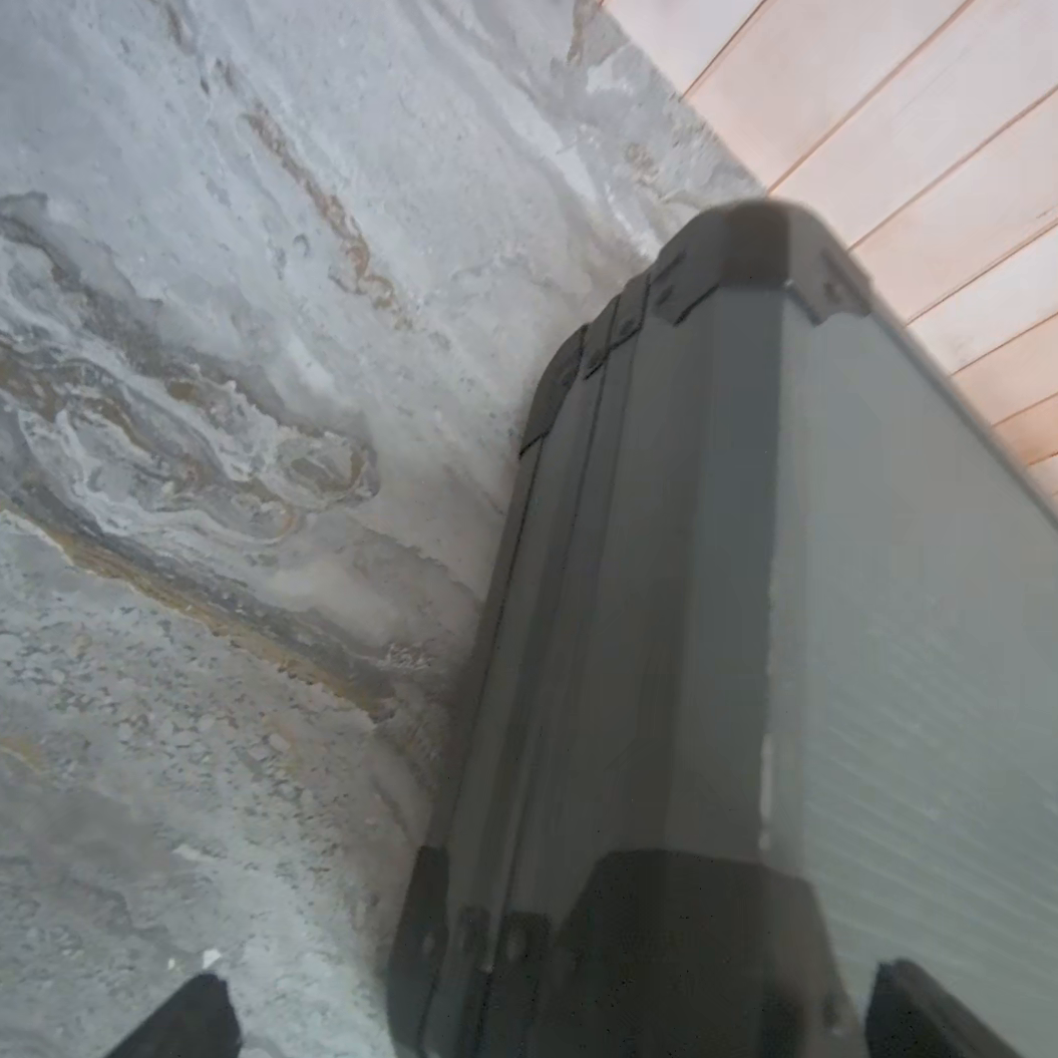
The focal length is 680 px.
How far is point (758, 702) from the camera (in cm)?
11.6
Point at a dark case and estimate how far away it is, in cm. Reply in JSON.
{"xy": [827, 720], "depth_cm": 12.7}
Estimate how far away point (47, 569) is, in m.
0.145
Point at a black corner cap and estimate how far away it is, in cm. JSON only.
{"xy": [754, 244], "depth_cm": 16.4}
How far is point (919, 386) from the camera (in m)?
0.191
